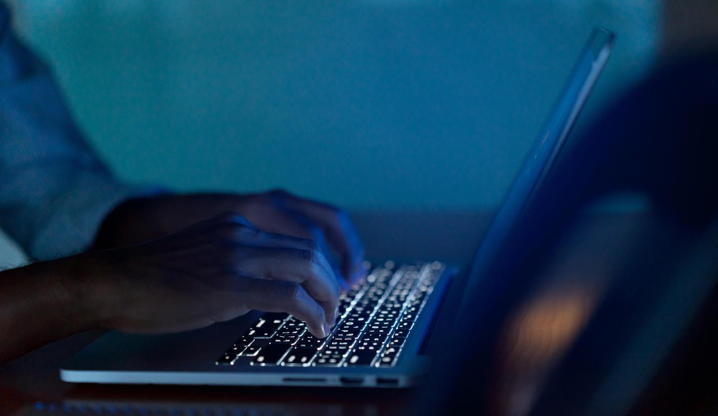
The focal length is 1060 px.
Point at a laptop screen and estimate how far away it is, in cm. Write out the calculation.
Position in the image: (543, 151)
Edges: (461, 306), (607, 33)
Apparent span = sqrt((607 - 461)**2 + (306 - 33)**2) = 310 px
True span ~ 19.7 cm
Depth = focal length * true span / apparent span = 1060 * 19.7 / 310 = 67.4 cm
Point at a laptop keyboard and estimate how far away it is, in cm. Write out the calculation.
Position in the image: (353, 330)
Edges: (218, 364), (444, 267)
Apparent span = sqrt((444 - 218)**2 + (364 - 267)**2) = 246 px
True span ~ 15.6 cm
Depth = focal length * true span / apparent span = 1060 * 15.6 / 246 = 67.2 cm
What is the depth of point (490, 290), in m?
0.614
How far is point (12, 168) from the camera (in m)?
0.906
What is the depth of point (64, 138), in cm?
95.4
